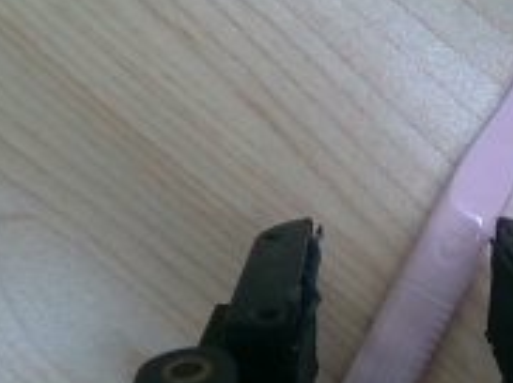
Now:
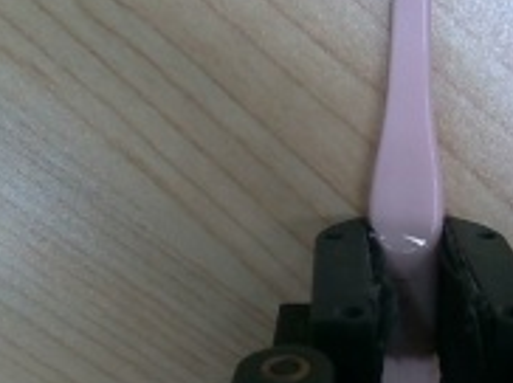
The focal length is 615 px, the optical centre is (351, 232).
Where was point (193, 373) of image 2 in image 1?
hidden
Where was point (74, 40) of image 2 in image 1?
[219, 12]
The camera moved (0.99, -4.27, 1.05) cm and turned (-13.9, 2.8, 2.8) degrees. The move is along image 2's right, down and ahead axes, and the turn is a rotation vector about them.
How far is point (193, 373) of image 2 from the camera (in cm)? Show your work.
In image 1: hidden, so can't triangulate
Depth ≈ 11.6 cm
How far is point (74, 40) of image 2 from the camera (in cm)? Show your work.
In image 1: (219, 12)
Lens distortion: small
Without the rotation = (219, 12) rotated by (13.9, -2.8, -2.8) degrees = (152, -172)
Parallax in y = -172 - 40 = -212 px
Pixels from centre = -172 - 232 = -404 px
Depth = (focal length · move down - pixels from centre · move ahead) / parallax = (615 · (-4.27) - (-404) · 1.05) / (-212) = (-2626.05 - (-424.2)) / (-212) = -2201.85 / (-212) = 10.4 cm
